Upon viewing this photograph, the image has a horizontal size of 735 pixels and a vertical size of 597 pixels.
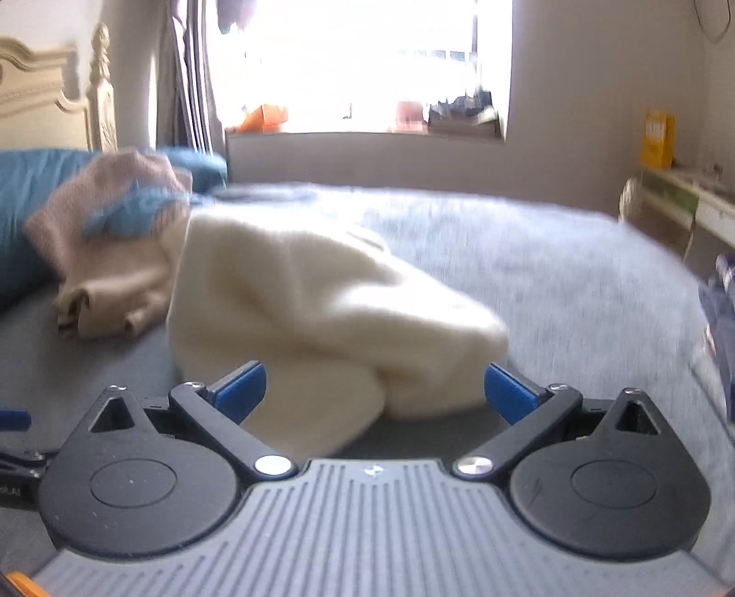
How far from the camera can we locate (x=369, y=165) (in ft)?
5.148

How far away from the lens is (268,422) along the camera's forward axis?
21.5 cm

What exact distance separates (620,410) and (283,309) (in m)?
0.209

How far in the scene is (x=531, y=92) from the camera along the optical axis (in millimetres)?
1287

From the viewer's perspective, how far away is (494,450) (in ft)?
0.209

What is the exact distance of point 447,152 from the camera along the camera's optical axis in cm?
150.2

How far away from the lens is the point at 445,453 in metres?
0.241

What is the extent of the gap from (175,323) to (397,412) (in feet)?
0.627

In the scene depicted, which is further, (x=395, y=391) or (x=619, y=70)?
(x=619, y=70)

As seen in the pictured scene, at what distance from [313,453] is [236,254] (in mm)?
142

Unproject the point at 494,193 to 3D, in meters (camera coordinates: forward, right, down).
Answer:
(1.544, 0.579, -0.525)

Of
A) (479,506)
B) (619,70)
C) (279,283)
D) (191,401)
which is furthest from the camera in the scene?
(619,70)

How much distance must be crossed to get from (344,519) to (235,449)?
0.030 m

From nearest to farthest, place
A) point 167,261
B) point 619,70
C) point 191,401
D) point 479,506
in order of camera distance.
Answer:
1. point 479,506
2. point 191,401
3. point 167,261
4. point 619,70

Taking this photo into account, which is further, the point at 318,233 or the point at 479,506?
the point at 318,233

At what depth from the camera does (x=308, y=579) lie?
3.4 cm

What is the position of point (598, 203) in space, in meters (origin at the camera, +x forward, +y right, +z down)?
(1.442, 1.142, -0.504)

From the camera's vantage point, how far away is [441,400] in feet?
0.839

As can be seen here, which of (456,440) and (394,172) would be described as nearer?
(456,440)

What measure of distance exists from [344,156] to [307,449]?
1578 millimetres

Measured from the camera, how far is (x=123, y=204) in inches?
16.54

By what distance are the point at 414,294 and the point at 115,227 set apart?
46.4cm

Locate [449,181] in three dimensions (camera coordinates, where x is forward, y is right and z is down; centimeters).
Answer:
(155.4, 35.6, -57.9)
